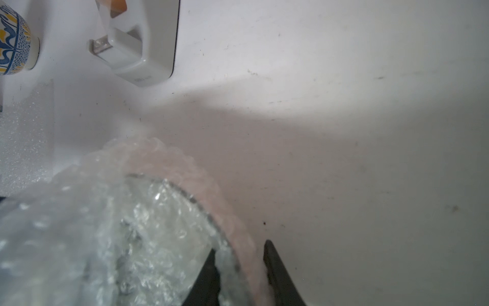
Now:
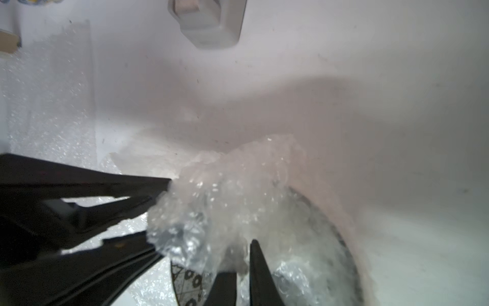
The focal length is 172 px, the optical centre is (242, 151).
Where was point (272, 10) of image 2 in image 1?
[201, 37]
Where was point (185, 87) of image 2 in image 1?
[128, 128]
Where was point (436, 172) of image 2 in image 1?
[411, 188]
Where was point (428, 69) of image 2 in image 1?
[367, 63]
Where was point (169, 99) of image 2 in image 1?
[115, 143]
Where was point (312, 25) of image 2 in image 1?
[239, 43]
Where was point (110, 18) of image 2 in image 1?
[68, 74]
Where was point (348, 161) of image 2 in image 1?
[300, 188]
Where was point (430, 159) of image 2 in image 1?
[398, 172]
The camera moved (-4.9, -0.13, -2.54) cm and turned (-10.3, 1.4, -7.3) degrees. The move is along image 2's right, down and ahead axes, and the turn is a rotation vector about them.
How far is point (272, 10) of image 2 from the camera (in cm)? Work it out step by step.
Same point in image 1: (201, 37)
Lens distortion: small, but non-square pixels can throw off triangulation
Depth ≈ 14.4 cm
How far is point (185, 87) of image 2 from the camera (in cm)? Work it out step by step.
Same point in image 1: (128, 128)
Lens distortion: small
Without the rotation = (128, 128) rotated by (10.3, -1.4, 7.3) degrees = (122, 79)
Disparity in x = 122 - 185 = -63 px
Pixels from centre = 122 - 242 = -120 px
Depth = (focal length × move right - pixels from centre × move ahead) / disparity = (172 × (-4.9) - (-120) × (-2.54)) / (-63) = (-842.8 - 304.8) / (-63) = -1147.6 / (-63) = 18.2 cm
